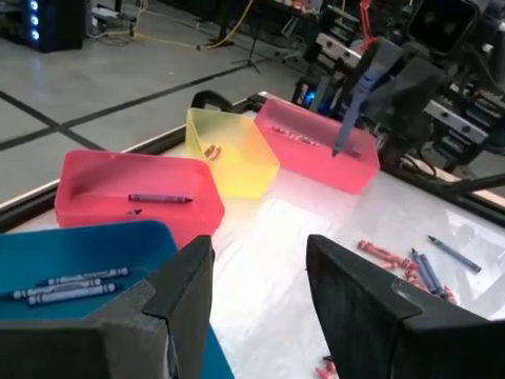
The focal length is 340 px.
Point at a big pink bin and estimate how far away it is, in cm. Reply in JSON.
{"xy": [345, 172], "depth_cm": 64.8}
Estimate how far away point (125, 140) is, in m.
1.847
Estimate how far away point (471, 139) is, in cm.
31.9
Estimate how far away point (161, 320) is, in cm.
5.8
